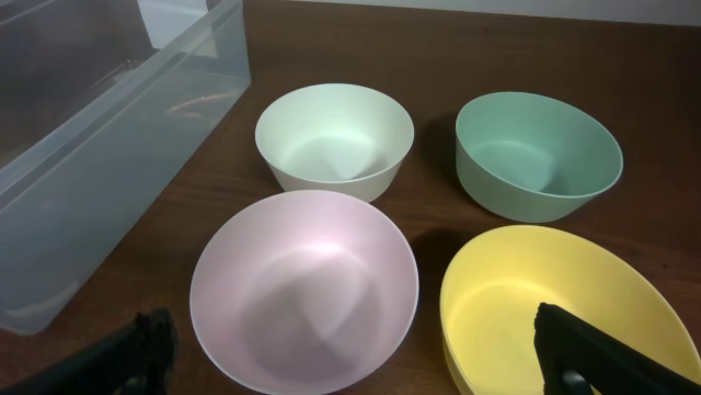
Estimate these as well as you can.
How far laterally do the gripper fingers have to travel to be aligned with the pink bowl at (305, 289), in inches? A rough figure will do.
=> 1 to the left
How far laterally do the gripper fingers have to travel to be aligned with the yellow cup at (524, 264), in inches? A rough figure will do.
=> 4 to the right
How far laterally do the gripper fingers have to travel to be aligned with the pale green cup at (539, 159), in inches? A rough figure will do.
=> 7 to the right
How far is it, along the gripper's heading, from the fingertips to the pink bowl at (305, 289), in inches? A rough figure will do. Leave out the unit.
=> 5
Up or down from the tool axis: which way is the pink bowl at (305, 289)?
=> down
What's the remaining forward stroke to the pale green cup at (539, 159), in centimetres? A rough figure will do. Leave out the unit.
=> 23
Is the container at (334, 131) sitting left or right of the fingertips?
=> left
